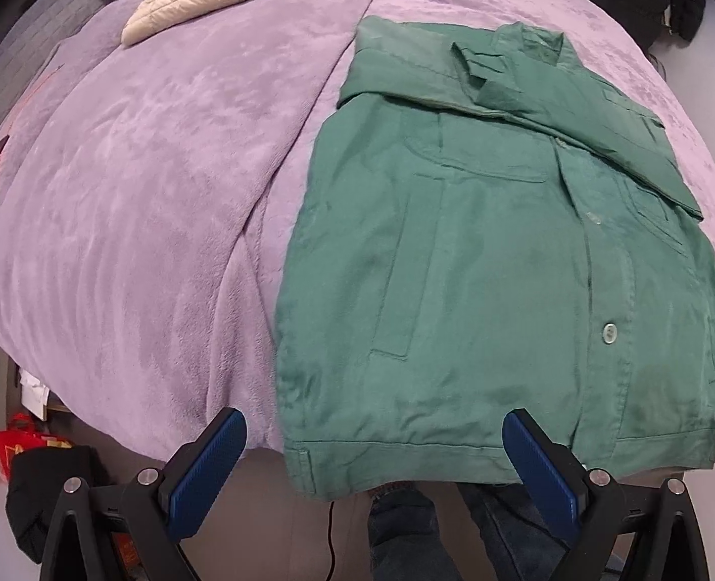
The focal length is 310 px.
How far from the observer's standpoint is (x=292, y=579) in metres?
0.556

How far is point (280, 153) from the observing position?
203mm

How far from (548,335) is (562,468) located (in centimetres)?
12.2

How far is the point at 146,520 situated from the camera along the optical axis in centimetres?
4.6

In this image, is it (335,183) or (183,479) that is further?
(335,183)

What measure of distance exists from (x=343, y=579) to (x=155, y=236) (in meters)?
0.890

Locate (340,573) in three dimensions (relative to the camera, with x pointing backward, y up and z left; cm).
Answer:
(-56.7, -73.6, 5.6)

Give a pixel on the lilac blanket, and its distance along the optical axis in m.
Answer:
(117, 229), 0.171 m

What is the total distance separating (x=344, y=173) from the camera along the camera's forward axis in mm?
180

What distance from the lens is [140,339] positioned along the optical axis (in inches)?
6.33

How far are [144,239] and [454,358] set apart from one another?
20.6 centimetres

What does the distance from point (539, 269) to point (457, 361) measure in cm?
8.1

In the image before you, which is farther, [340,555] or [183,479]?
[340,555]

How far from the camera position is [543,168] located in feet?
0.628

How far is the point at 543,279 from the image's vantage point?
6.80 inches

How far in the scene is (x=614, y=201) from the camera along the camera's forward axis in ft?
0.608

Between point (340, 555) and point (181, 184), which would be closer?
point (181, 184)

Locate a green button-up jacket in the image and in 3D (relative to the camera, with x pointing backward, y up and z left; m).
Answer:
(497, 279), at (-0.175, 0.008, -0.084)

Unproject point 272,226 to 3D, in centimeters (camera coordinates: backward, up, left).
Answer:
(-18.6, 4.0, 5.3)

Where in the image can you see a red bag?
(14, 448)
